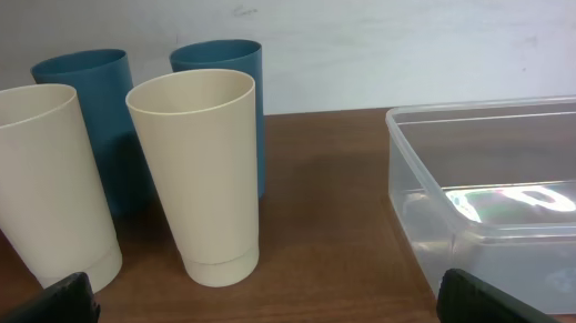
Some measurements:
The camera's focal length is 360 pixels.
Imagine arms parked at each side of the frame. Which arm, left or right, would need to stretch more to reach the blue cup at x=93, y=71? right
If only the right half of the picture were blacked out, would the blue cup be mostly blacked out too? no
